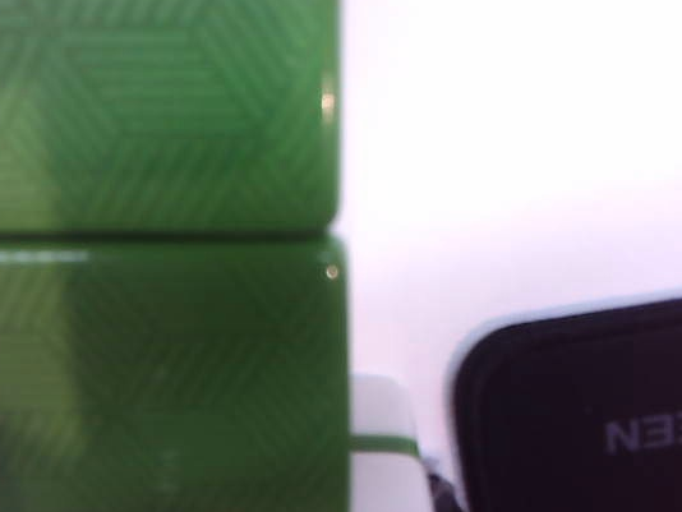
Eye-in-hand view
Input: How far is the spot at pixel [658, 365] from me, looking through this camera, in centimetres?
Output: Around 10 centimetres
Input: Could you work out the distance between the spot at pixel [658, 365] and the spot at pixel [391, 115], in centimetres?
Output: Around 6 centimetres
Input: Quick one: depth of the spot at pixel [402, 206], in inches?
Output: Around 4 inches
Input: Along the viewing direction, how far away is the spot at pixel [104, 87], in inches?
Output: Around 2 inches
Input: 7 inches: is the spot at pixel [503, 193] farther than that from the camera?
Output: No
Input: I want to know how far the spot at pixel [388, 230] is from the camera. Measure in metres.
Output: Around 0.09 metres
